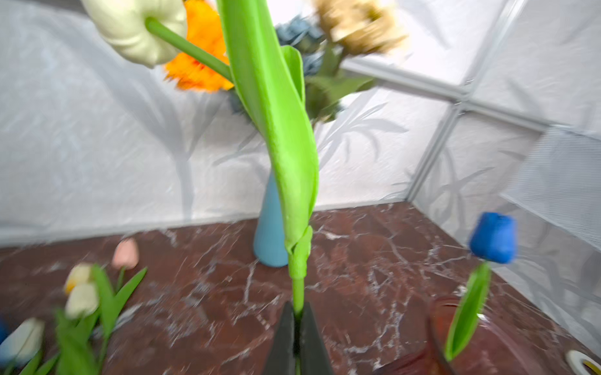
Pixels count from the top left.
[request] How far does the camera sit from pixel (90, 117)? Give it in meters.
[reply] approx. 0.37 meters
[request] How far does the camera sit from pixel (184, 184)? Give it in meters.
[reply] approx. 0.50 meters
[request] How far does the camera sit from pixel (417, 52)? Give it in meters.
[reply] approx. 0.59 meters
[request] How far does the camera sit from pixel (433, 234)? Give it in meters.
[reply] approx. 0.71 meters
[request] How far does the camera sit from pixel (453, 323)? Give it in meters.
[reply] approx. 0.21 meters
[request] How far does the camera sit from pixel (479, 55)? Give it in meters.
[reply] approx. 0.67 meters
